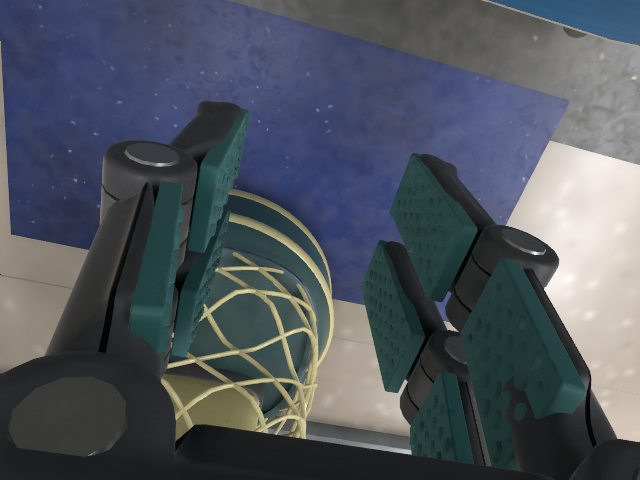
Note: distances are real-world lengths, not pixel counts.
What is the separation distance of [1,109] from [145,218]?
3.717ft

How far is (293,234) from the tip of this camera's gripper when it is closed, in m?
0.892

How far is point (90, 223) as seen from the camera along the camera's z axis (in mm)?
1098

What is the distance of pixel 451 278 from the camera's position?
10.3 cm

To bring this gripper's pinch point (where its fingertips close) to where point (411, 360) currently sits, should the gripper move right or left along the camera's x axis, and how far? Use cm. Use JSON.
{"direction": "right", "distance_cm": 2.5}

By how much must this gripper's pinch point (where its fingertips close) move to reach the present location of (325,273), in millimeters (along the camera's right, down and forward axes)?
(15, 79, 959)

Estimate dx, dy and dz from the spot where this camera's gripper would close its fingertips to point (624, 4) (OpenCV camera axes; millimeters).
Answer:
(239, -182, 235)

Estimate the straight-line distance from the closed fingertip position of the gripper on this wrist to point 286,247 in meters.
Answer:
0.840

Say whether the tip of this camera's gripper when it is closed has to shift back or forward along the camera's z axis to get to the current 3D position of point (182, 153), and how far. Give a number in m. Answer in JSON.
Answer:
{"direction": "back", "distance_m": 0.042}

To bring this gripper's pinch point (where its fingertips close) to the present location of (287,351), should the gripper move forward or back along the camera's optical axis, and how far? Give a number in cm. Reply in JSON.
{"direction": "forward", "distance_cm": 68.7}

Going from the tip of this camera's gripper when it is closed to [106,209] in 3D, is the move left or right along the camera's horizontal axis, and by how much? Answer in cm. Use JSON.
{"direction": "left", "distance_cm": 3.5}

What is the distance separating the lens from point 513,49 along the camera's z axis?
3.089ft

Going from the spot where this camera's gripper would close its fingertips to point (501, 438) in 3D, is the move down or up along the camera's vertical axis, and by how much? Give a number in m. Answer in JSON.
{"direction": "down", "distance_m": 0.031}

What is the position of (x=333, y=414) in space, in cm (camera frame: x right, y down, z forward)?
(4.2, 54.0, 144.8)

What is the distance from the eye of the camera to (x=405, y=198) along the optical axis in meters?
0.134

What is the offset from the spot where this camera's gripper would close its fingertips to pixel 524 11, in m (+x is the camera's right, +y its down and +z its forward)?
(0.335, -0.370, 0.631)

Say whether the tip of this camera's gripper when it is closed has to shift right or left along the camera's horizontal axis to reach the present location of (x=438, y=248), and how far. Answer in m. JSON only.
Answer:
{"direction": "right", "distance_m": 0.029}

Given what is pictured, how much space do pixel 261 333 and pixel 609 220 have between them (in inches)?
34.68

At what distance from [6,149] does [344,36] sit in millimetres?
755

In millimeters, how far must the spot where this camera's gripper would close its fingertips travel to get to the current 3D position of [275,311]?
690
